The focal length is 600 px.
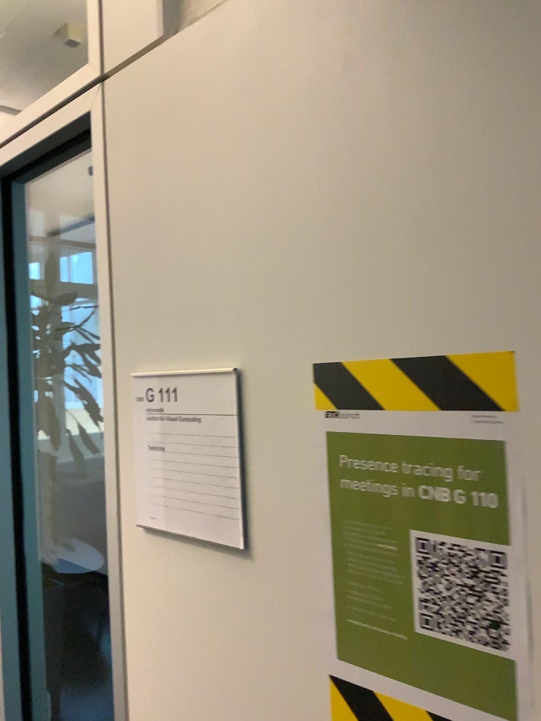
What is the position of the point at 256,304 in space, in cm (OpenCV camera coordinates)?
(-1, -6, 69)

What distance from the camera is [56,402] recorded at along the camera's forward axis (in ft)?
9.39

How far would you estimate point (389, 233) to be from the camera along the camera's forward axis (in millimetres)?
571

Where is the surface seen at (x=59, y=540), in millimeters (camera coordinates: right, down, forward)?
(-959, 859, 2754)

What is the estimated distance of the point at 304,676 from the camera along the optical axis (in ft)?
2.13

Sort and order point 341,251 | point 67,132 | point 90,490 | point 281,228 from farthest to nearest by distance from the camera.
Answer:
point 90,490, point 67,132, point 281,228, point 341,251

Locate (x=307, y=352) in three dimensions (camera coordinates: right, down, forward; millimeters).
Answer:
(40, -1, 641)

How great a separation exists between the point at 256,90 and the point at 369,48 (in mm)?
150

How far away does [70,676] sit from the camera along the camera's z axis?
3.47m

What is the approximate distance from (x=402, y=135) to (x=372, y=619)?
46 centimetres

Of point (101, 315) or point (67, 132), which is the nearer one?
point (101, 315)

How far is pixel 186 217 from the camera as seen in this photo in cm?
77

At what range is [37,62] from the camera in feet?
8.16

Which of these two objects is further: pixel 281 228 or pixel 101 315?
pixel 101 315

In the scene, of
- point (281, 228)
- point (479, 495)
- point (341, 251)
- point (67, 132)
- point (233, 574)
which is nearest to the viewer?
point (479, 495)

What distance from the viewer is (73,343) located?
9.41 ft

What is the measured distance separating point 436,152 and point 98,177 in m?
0.58

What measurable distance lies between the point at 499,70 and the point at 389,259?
0.59 ft

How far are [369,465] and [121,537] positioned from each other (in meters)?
0.47

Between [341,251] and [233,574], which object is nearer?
[341,251]

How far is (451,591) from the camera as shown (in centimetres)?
53

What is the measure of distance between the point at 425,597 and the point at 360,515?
0.31 ft

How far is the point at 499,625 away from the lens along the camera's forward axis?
1.65 ft
